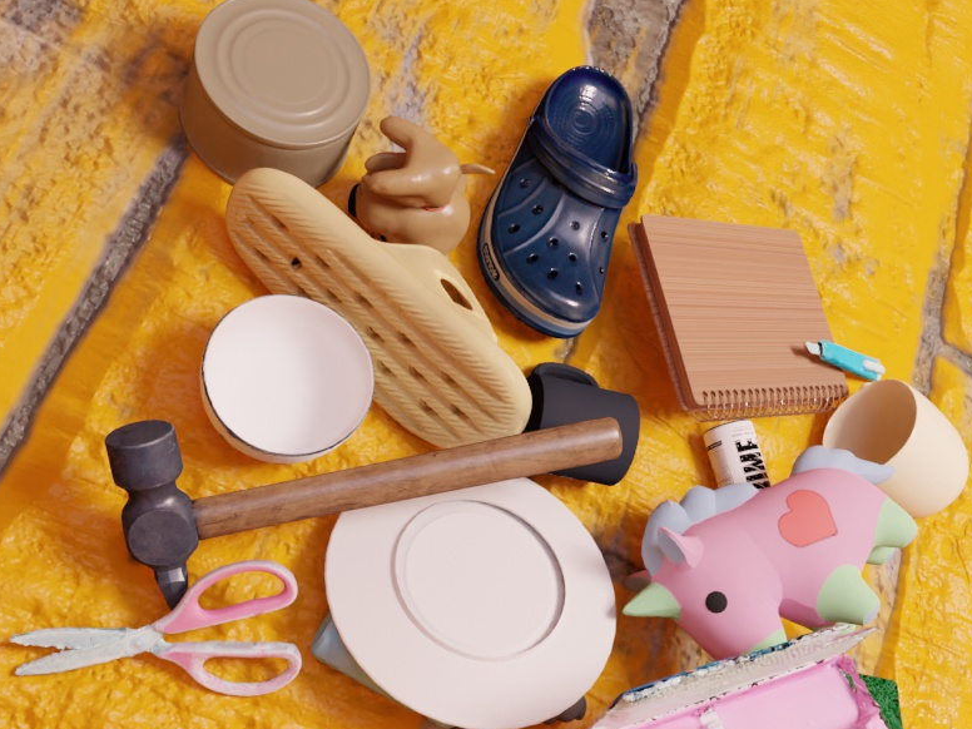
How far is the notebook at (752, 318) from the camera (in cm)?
95.2
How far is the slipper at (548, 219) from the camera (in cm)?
91.3
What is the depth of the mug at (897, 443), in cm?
97.3
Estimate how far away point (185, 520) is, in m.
0.722
